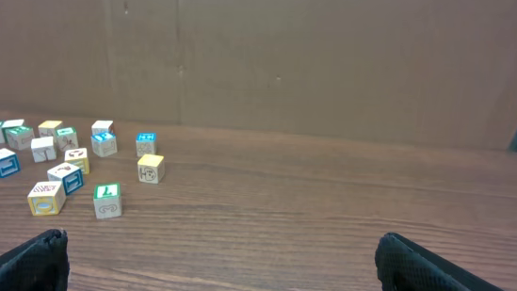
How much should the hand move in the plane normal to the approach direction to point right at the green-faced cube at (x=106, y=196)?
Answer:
Shift 151 millimetres to the left and 148 millimetres down.
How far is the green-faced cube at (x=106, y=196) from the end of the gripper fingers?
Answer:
About 314 millimetres from the green-faced cube at (x=106, y=196).
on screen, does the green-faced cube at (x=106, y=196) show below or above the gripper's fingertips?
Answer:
In the image, the green-faced cube at (x=106, y=196) is above the gripper's fingertips.
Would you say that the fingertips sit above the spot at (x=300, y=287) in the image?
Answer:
Yes.
